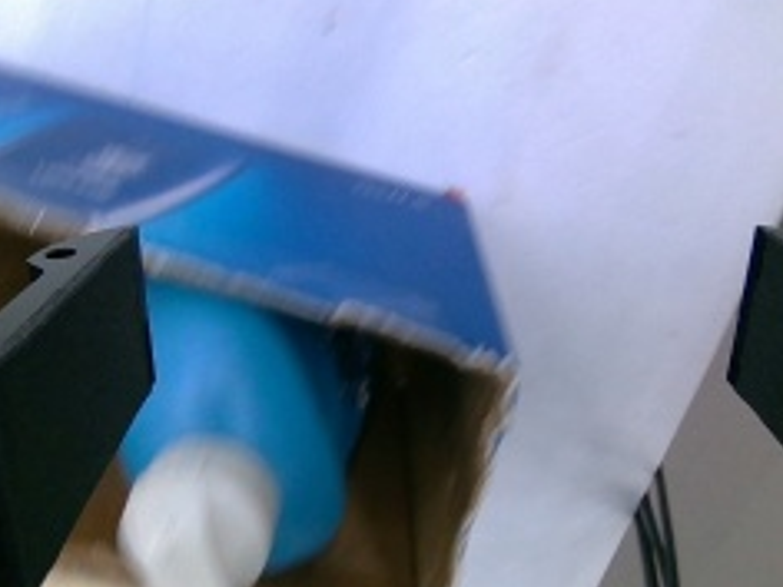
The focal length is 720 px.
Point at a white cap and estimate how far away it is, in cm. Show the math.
Position in the image: (204, 495)
Edges: (147, 469), (257, 579)
Size in pixels = √((257 - 147)² + (579 - 469)²) = 156 px
Actual size ≈ 3.4 cm
Distance = focal length · actual size / size in pixels = 720 · 3.4 / 156 = 15.7 cm
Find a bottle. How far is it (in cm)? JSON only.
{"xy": [243, 432], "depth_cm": 17.3}
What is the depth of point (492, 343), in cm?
17.9
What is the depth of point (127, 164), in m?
0.23
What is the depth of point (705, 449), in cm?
114.7
